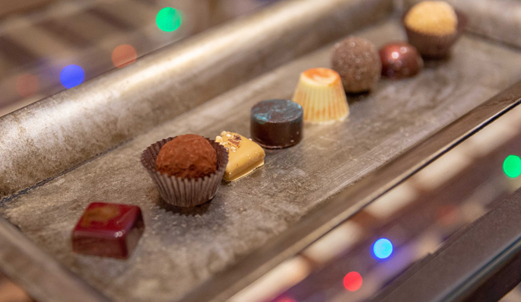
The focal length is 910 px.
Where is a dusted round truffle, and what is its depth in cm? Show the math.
Position in the image: (187, 157)
Edge pixels: (156, 160), (216, 155)
Size in pixels = sqrt((216 - 156)**2 + (160 - 155)**2) = 60 px
True size ~ 2.7 cm
Depth = focal length * true size / size in pixels = 910 * 2.7 / 60 = 41.0 cm
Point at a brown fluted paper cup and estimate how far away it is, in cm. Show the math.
Position in the image: (185, 185)
Edge pixels: (147, 171), (219, 183)
Size in pixels = sqrt((219 - 147)**2 + (183 - 171)**2) = 73 px
True size ~ 3.4 cm
Depth = focal length * true size / size in pixels = 910 * 3.4 / 73 = 42.4 cm
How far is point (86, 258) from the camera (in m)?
0.395
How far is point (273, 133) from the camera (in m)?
0.467
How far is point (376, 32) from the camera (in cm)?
60.4
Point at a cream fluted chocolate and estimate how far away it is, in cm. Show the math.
Position in the image: (322, 96)
Edge pixels: (306, 71), (336, 120)
Size in pixels = sqrt((336 - 306)**2 + (120 - 71)**2) = 57 px
True size ~ 3.2 cm
Depth = focal length * true size / size in pixels = 910 * 3.2 / 57 = 51.1 cm
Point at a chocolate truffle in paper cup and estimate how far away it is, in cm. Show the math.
Position in the image: (185, 169)
Edge pixels: (141, 163), (223, 172)
Size in pixels = sqrt((223 - 141)**2 + (172 - 163)**2) = 82 px
True size ~ 3.8 cm
Depth = focal length * true size / size in pixels = 910 * 3.8 / 82 = 42.2 cm
